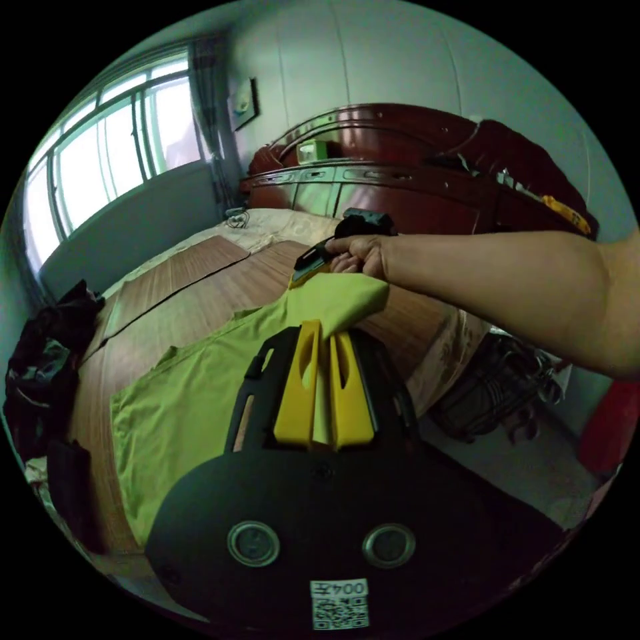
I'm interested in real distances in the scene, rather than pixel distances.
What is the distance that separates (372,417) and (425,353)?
0.387 meters

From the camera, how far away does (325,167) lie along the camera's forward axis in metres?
0.871

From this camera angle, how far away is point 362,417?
0.068 meters

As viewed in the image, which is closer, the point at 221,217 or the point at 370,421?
the point at 370,421

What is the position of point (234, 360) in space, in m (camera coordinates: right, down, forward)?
(-0.205, 0.082, 0.410)

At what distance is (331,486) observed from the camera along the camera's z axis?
0.137ft

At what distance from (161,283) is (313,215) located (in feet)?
3.103

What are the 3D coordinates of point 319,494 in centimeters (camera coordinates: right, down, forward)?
(-0.1, 4.7, 4.0)

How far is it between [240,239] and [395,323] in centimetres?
107.2

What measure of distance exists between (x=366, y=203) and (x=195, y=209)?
228.9 cm

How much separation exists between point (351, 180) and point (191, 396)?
3.616 feet

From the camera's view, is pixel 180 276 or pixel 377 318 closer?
pixel 377 318

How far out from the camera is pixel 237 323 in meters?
0.501

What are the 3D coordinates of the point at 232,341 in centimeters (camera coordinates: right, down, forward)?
(-23.0, 4.2, 45.3)

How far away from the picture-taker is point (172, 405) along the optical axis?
322 millimetres

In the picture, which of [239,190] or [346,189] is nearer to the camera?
[346,189]

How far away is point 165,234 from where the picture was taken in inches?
66.93

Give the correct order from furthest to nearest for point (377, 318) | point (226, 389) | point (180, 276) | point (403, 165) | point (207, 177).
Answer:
point (207, 177)
point (180, 276)
point (403, 165)
point (377, 318)
point (226, 389)

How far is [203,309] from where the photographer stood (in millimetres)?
581

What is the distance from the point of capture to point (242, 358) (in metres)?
0.413

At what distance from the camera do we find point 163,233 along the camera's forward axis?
1.679 metres

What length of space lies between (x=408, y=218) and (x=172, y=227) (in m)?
2.600

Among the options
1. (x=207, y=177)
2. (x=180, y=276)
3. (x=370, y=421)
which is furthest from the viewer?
(x=207, y=177)
